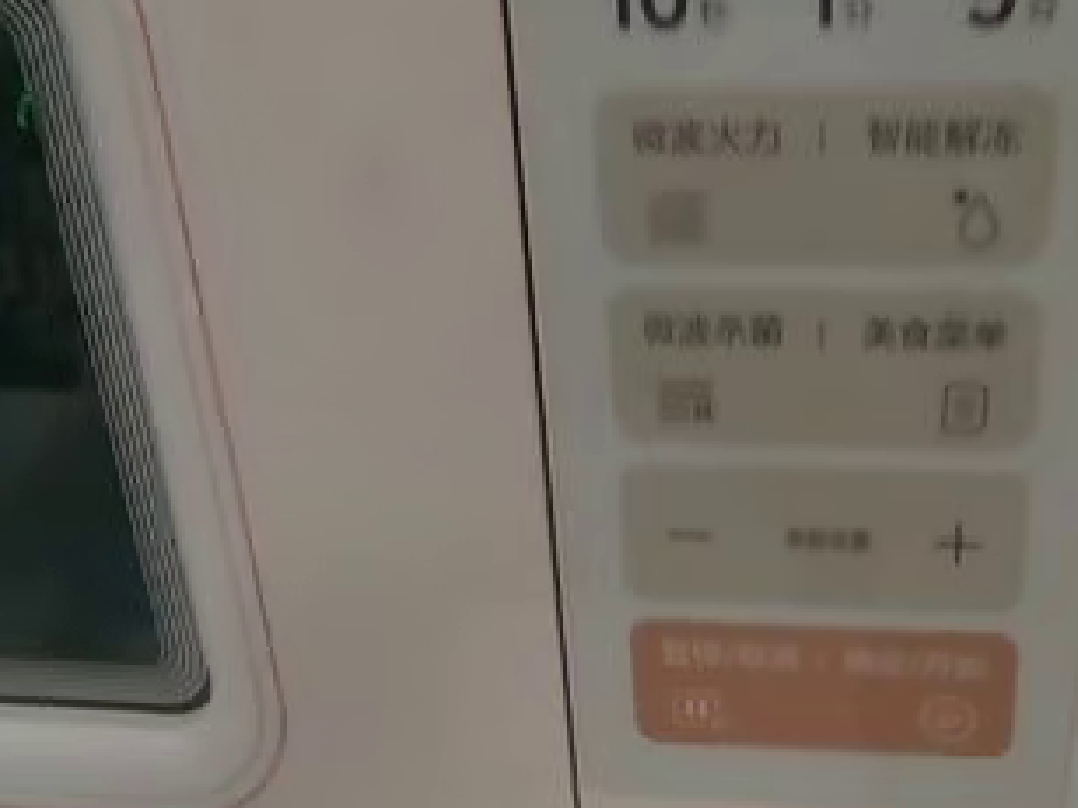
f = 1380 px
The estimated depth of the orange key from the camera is 21.1 centimeters.
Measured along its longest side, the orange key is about 5.8 centimeters.
